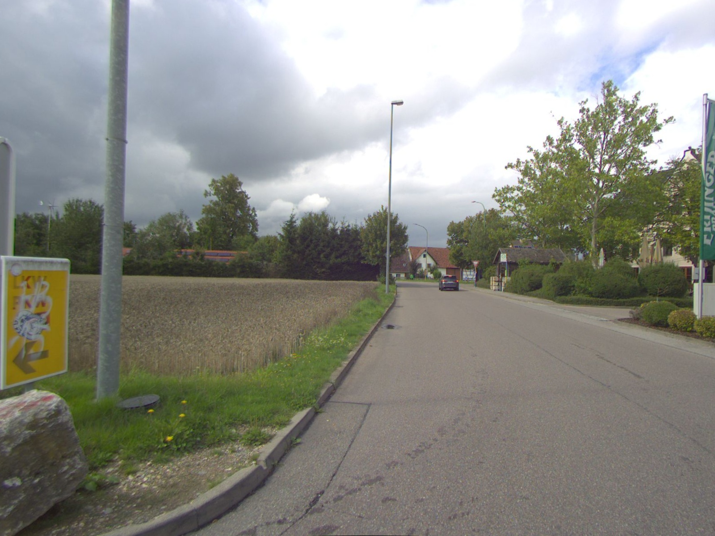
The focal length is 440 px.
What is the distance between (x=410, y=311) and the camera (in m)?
17.6

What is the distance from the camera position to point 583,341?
996 centimetres

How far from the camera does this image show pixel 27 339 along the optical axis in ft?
12.0

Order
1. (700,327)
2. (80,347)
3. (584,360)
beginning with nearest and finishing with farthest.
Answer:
(80,347) < (584,360) < (700,327)

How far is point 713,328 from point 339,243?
4890 cm

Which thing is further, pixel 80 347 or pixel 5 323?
pixel 80 347

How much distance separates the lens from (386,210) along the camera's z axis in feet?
185

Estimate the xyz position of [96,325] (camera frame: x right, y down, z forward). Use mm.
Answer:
(-2627, 558, 4502)

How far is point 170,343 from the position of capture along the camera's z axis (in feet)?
23.7

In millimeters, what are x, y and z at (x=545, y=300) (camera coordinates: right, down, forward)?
(10806, 1782, 24928)

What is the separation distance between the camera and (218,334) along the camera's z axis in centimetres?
754

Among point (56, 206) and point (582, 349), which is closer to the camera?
point (582, 349)

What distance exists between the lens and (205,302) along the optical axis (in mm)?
12195

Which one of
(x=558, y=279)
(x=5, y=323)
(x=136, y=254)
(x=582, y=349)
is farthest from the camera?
(x=136, y=254)

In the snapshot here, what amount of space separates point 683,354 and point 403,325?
6623 mm

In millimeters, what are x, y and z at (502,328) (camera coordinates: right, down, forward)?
(4131, 1648, 12435)

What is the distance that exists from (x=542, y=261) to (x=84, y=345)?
29535 mm

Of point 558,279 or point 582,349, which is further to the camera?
point 558,279

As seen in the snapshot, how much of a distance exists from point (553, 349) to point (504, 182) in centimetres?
4115

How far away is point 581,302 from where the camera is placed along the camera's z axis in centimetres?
2351

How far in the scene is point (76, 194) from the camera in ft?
195

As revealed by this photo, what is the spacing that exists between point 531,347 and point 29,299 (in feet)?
27.9

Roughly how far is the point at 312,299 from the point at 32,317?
10.4 m
